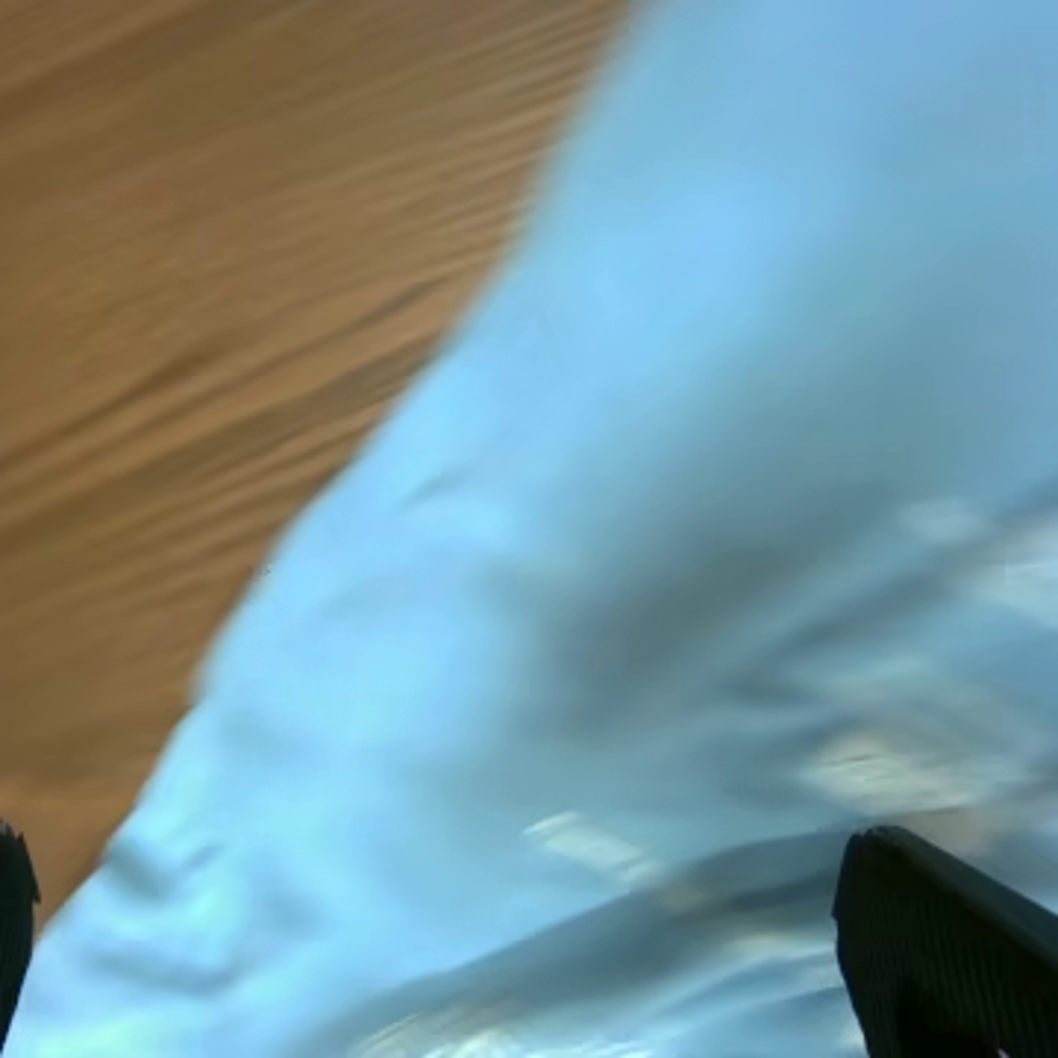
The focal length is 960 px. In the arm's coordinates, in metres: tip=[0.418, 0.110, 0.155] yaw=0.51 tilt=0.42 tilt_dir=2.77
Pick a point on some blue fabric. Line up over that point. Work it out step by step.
Blue fabric: pixel (847, 524)
Going straight down, the gripper lands at: (607, 594)
Error right in the picture ≈ 0.058 m
Error up in the picture ≈ 0.020 m
Picture right, in the arm's axes = (cos(yaw), sin(yaw)) = (cos(0.51), sin(0.51)) = (0.873, 0.488)
Picture up, in the arm's axes = (-sin(yaw), cos(yaw)) = (-0.488, 0.873)
Move = error right × picture right + error up × picture up = 0.058 × (0.873, 0.488) + 0.020 × (-0.488, 0.873) = (0.041, 0.046) m
New position = tip + move = (0.418, 0.110) + (0.041, 0.046) = (0.459, 0.156) m
Length of the move = √(0.041² + 0.046²) = 0.062 m
Lined up before the move (within 0.02 m)? 0.062 ≥ 0.02, so no
